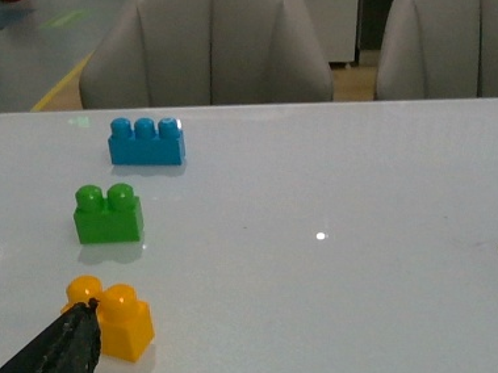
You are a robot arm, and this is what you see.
What left-right and up-down translation of the end effector aligns it with the yellow block at x=113, y=313, leaving depth alone?
(1) 11 cm to the right; 21 cm down
(2) 11 cm to the right; 21 cm up
(3) 11 cm to the left; 21 cm down
(4) 11 cm to the left; 21 cm up
(3) 11 cm to the left; 21 cm down
Tell me the along-axis distance from the gripper's tips to the yellow block at x=113, y=313.
(1) 10 cm
(2) 15 cm
(3) 22 cm
(3) 22 cm
